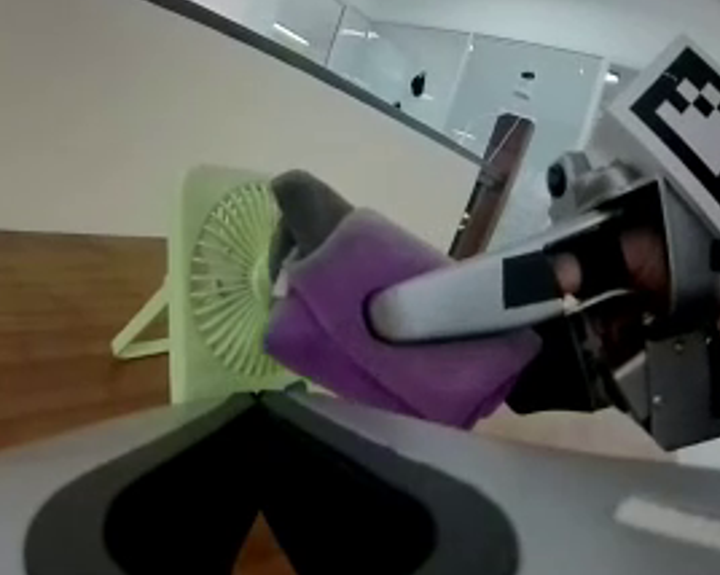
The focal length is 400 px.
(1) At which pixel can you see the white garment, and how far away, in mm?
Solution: There isn't a white garment in this view.
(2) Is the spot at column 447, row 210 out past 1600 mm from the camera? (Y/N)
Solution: N
